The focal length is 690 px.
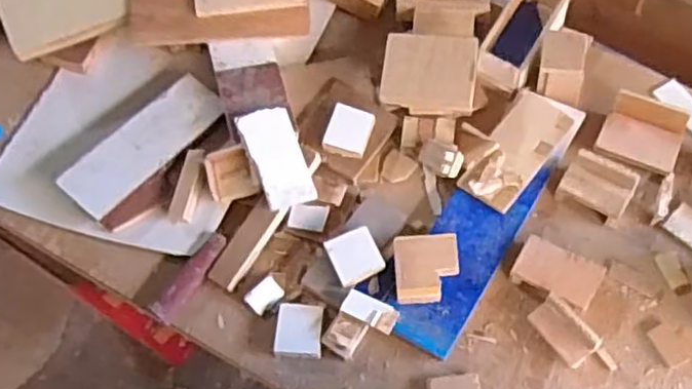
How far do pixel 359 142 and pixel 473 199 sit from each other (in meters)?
0.141

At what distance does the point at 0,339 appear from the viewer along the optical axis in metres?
1.545

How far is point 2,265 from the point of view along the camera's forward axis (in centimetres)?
160.3

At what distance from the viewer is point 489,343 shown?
660mm

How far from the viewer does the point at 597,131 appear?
0.740 meters

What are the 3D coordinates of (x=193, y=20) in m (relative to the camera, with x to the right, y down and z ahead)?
(-0.160, -0.184, 0.792)

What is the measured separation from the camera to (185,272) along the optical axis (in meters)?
0.720

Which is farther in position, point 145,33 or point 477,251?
point 145,33

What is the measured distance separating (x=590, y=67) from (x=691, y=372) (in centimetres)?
37.3

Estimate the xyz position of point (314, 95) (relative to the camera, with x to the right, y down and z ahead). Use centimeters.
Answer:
(-3.1, -10.7, 79.4)

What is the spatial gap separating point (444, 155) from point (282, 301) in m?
0.222

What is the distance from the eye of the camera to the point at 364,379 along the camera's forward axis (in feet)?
2.159

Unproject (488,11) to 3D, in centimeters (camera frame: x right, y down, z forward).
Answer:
(16.7, -20.9, 80.8)

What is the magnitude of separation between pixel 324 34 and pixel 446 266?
0.335 metres

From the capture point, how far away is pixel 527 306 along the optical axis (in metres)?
0.672

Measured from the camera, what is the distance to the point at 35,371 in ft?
4.933

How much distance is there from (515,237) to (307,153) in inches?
9.28

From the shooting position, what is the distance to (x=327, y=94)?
0.793 m

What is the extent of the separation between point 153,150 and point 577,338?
0.479 m
